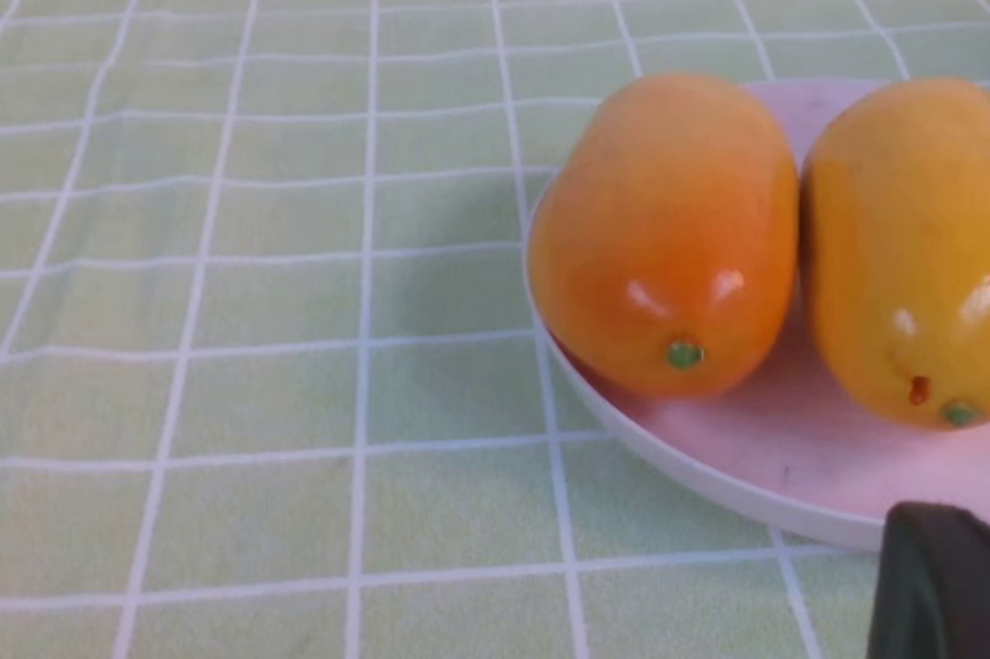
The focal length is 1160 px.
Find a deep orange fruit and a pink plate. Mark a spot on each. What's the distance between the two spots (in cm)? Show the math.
Deep orange fruit: pixel (664, 231), depth ≈ 25.7 cm
Pink plate: pixel (783, 452), depth ≈ 28.3 cm
Difference across the image ≈ 6.1 cm
Depth difference = 28.3 - 25.7 = 2.6 cm
Straight-line distance = √(difference across the image² + depth difference²) = √(6.1² + 2.6²) = 6.6 cm
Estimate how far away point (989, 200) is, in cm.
25.8
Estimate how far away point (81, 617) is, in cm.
25.6
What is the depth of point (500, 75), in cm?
42.5
